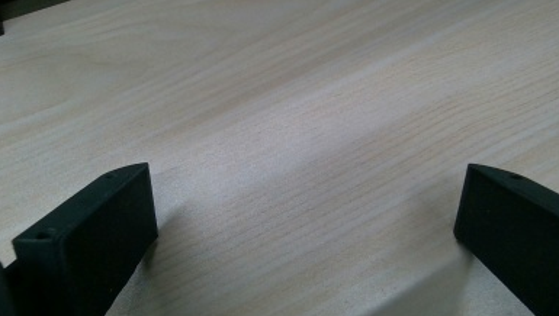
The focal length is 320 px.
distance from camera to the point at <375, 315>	13 centimetres
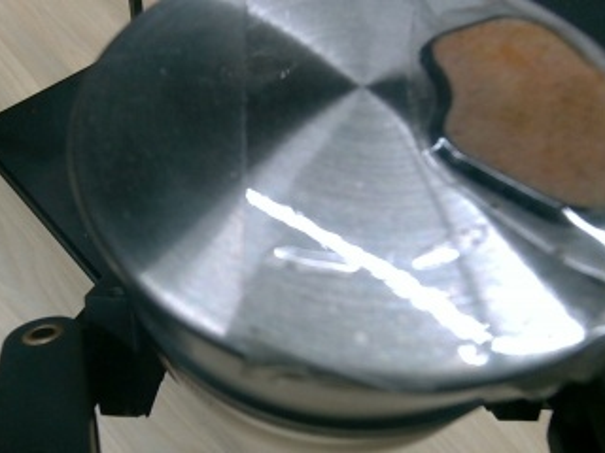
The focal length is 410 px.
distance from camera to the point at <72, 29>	41 centimetres
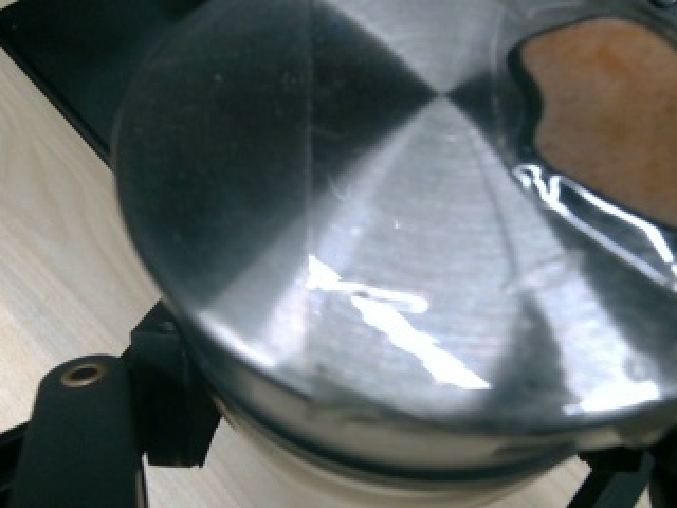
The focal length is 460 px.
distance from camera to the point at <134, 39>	29 centimetres
